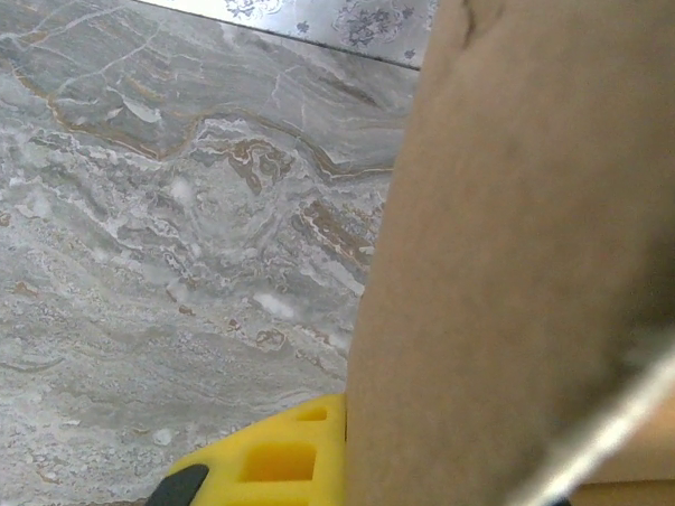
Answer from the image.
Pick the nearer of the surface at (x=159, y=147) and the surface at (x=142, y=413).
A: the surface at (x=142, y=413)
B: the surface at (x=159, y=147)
A
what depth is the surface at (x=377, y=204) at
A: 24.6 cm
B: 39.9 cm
B
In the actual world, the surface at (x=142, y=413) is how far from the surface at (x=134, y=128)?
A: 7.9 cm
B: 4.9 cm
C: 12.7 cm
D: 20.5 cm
D
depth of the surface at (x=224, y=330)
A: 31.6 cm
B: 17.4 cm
A
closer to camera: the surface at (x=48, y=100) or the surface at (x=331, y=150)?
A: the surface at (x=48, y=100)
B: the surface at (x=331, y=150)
A
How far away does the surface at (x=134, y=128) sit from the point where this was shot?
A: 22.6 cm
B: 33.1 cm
B
